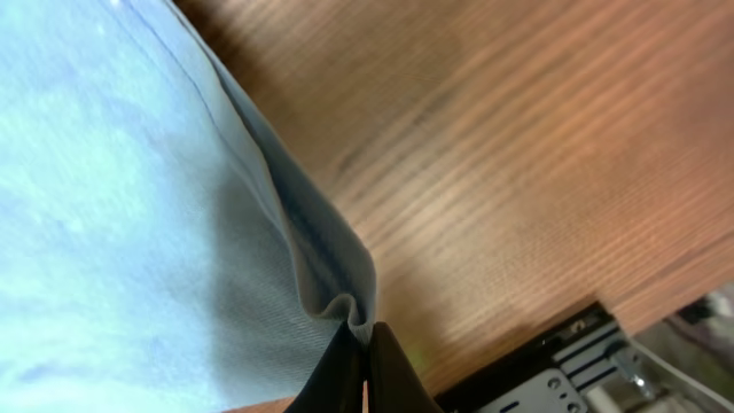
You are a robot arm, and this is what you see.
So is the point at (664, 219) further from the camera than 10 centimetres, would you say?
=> yes
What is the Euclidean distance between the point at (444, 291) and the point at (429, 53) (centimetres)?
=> Roughly 14.9 centimetres in a straight line.
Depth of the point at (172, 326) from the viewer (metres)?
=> About 0.200 metres from the camera.
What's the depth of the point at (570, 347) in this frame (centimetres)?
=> 25.9 centimetres, roughly.
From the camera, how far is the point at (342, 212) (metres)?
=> 0.211 metres from the camera.
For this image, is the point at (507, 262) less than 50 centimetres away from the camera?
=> yes
